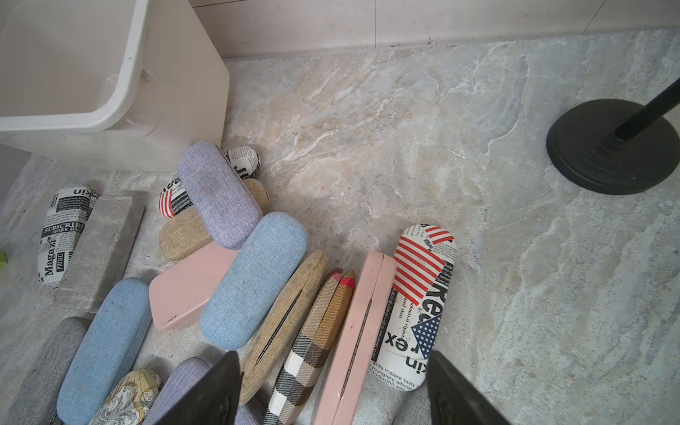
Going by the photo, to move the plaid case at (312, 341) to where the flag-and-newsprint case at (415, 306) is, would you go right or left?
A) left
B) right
B

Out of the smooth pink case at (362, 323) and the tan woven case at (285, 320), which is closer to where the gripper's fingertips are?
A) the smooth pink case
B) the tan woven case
A

